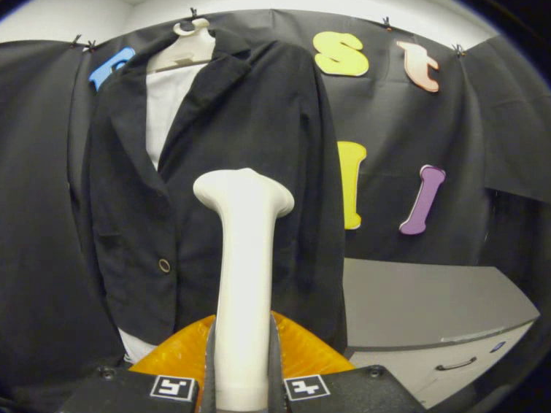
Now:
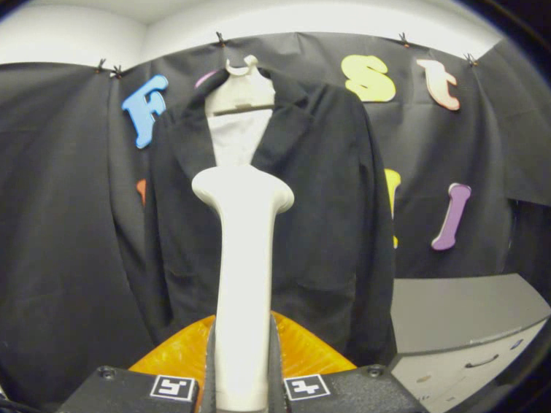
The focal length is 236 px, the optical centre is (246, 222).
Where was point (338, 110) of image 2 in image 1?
[282, 62]
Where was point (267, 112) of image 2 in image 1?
[204, 65]
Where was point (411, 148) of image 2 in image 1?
[380, 124]
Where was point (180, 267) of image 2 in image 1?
[106, 226]
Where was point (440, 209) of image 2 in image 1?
[409, 191]
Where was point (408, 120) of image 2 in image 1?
[379, 96]
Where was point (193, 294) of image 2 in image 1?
[118, 257]
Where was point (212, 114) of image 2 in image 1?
[153, 71]
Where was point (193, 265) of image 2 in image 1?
[118, 224]
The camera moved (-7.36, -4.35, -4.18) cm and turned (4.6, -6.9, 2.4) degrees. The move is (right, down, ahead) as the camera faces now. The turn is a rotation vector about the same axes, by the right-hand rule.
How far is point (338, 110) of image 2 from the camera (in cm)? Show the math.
In image 1: (282, 62)
Lens distortion: too large to triangulate
Estimated depth ~ 31.8 cm
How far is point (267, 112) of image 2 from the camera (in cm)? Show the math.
In image 1: (204, 65)
Lens distortion: too large to triangulate
Estimated depth ~ 34.3 cm
